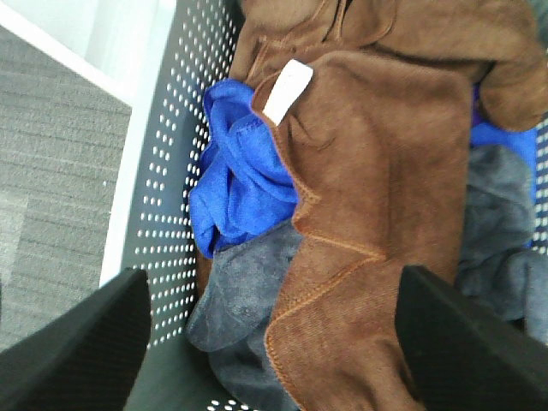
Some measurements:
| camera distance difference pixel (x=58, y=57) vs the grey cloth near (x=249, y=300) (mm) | 47 |
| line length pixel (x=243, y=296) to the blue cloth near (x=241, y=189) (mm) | 77 |
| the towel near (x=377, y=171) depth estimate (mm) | 255 |
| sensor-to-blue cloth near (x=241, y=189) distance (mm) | 312 |
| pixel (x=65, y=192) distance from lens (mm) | 1063 |
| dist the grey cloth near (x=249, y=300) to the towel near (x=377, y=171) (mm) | 118 |
